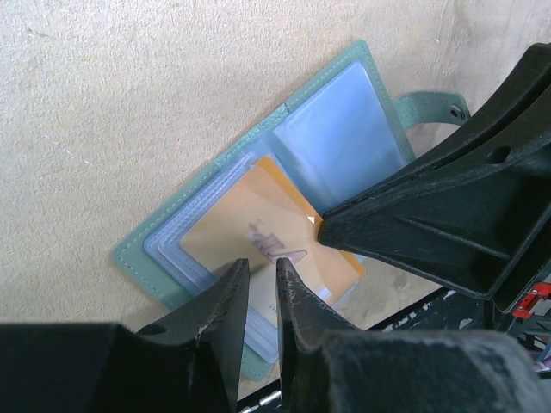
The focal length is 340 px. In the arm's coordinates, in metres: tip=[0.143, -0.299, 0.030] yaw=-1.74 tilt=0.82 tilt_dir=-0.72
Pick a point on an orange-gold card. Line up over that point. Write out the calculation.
Orange-gold card: at (263, 221)
Where the gripper would land: (252, 260)
Error right in the picture ≈ 0.005 m
Error up in the picture ≈ 0.018 m
Picture right, in the arm's axes = (cos(yaw), sin(yaw)) = (cos(-1.74), sin(-1.74)) = (-0.168, -0.986)
Picture up, in the arm's axes = (-sin(yaw), cos(yaw)) = (0.986, -0.168)
Move = error right × picture right + error up × picture up = 0.005 × (-0.168, -0.986) + 0.018 × (0.986, -0.168) = (0.017, -0.008) m
Target = tip + move = (0.143, -0.299) + (0.017, -0.008) = (0.160, -0.307) m
Length of the move = √(0.017² + (-0.008)²) = 0.019 m
Lined up before the move (within 0.02 m)? 0.019 < 0.02, so yes
